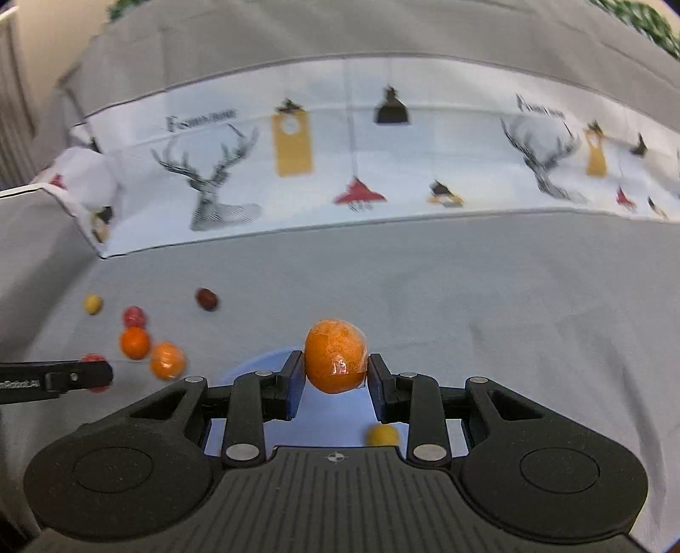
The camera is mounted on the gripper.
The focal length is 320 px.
At what distance from the camera does the spot at (217, 263) appear? 40.5 centimeters
Give me the depth of the spot at (242, 253). 41.6 centimeters
For this image, is the spot at (481, 371) less than 50 centimeters away from the camera? Yes
The spot at (510, 199) vs the spot at (313, 295): is the first one farther from the camera? Yes
I'd like the distance from the camera to the spot at (593, 173). 46.7 centimeters
What is the Euclidean distance between the spot at (481, 371) and the spot at (510, 199)? 32.9 centimeters
depth from camera for the spot at (506, 280) 34.5 centimeters
